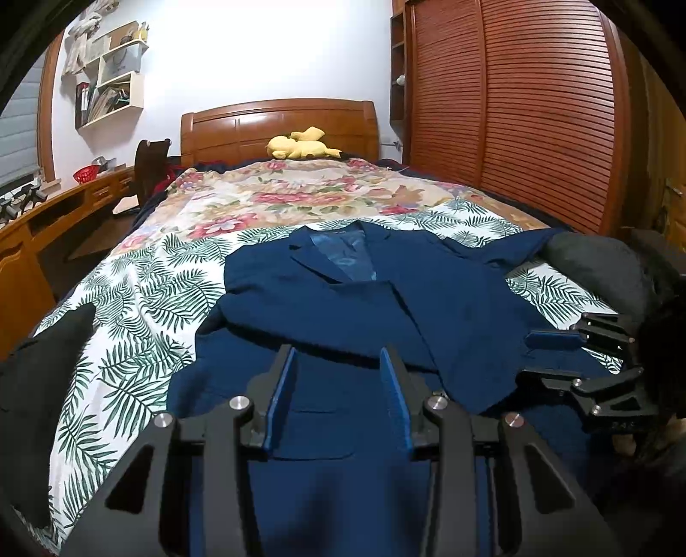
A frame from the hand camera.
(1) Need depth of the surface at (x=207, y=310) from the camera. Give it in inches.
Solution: 14.0 inches
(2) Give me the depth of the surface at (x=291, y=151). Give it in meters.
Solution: 1.508 meters
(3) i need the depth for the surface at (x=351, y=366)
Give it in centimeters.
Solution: 25.1 centimeters
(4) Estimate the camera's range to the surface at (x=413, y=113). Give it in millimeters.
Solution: 1479 millimeters
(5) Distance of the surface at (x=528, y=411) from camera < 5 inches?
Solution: Nope
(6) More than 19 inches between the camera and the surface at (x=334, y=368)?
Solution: Nope
